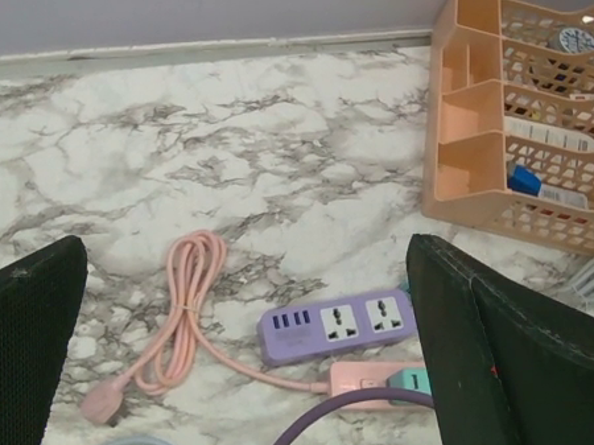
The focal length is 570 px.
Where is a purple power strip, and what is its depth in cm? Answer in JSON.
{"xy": [309, 330], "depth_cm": 56.7}
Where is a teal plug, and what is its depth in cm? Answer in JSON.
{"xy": [411, 379], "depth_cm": 51.7}
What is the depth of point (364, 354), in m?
0.594
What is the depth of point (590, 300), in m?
0.648
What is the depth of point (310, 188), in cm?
68.6
